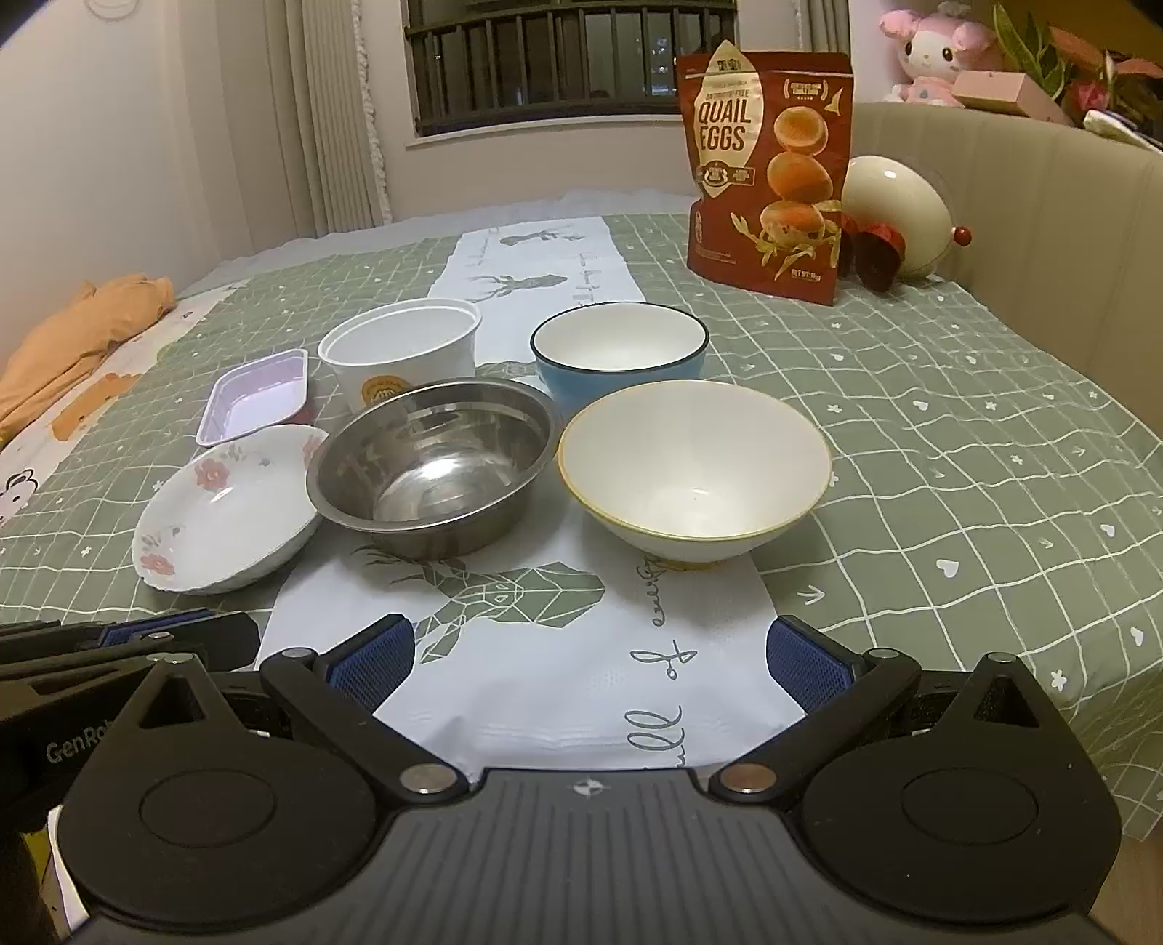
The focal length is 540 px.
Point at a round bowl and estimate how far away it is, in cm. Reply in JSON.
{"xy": [692, 470], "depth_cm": 34.9}
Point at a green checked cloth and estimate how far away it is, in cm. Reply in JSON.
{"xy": [991, 509], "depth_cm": 30.9}
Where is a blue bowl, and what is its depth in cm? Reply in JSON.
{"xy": [591, 352], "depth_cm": 46.4}
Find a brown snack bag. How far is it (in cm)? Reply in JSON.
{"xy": [769, 119], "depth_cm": 56.8}
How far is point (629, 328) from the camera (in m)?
0.459
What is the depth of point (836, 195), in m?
0.568
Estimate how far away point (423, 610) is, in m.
0.289
